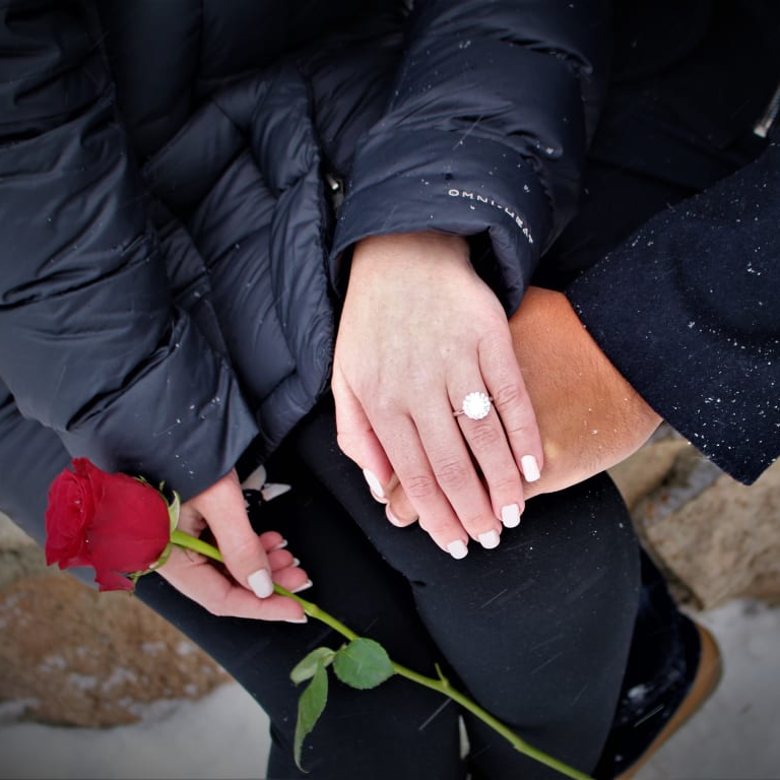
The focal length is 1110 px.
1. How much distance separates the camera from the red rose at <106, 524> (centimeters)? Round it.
Looks like 52 centimeters.
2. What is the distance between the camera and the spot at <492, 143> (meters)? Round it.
It's 0.59 meters away.
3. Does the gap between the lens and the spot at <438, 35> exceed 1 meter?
no
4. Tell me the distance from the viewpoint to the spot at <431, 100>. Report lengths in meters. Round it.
Depth: 0.60 meters.
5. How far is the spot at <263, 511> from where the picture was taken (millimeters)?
I'd estimate 673 millimeters.
